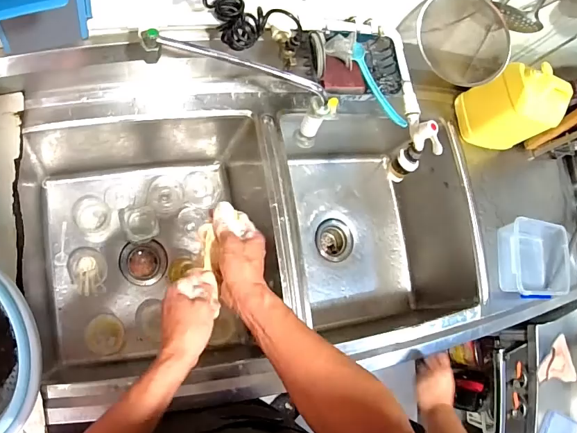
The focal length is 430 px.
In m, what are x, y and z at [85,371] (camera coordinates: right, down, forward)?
(-0.432, 0.344, 0.814)

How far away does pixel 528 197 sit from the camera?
1090 mm

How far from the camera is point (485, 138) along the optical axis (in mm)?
952

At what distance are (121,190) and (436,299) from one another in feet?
2.838

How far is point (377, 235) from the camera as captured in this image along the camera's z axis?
3.926ft

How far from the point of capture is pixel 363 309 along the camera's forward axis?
3.610 ft

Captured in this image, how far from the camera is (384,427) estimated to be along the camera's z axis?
0.397 meters

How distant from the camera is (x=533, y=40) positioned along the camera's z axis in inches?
34.16

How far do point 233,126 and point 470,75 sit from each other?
19.50 inches

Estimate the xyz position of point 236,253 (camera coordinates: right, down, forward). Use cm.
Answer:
(-6.5, 4.7, 53.3)

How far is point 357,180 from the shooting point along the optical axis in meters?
1.217

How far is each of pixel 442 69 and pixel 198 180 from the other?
2.010ft

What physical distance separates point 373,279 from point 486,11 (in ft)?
2.482

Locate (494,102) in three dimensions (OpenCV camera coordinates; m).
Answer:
(0.481, -0.253, 0.861)

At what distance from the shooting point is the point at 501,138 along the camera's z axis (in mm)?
954

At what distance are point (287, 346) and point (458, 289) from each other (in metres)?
0.701

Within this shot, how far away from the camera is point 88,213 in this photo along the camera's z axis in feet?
2.973
